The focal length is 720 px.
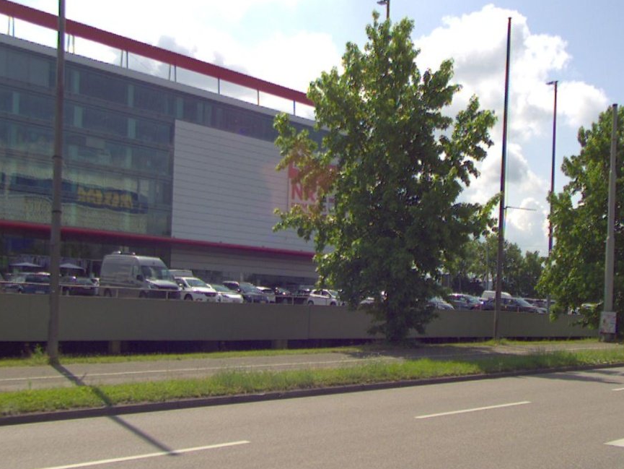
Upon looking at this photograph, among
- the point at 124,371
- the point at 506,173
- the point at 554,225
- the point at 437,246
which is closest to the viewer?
the point at 124,371

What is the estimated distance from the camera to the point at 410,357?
1852 cm

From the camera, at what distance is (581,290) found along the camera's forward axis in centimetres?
3344

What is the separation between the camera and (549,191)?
3652 centimetres

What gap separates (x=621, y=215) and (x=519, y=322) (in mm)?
7763

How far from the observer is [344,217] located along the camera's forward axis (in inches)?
946

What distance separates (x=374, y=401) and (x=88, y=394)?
4.48 metres

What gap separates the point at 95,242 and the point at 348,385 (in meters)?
69.7

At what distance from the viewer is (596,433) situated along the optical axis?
8.67 m

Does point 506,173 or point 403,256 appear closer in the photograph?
point 403,256

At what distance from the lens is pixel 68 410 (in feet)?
30.8

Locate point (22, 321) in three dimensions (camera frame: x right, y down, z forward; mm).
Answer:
(-8046, 2310, 19535)

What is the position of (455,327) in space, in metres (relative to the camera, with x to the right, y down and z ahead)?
(6.76, 4.24, 33.81)

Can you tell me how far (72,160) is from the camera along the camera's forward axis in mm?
76690

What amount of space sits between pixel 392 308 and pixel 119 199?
206 ft

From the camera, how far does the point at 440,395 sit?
1223cm

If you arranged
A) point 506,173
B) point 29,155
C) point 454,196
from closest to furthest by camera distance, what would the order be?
point 454,196 → point 506,173 → point 29,155

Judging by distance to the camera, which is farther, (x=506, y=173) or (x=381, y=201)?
(x=506, y=173)

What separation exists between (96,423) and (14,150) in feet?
229

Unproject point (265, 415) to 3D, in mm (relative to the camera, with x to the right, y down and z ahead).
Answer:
(-655, 2418, 9736)

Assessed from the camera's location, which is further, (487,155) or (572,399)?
(487,155)

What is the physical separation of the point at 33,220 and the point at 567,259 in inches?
2216

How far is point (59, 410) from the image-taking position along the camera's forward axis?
9.30 metres
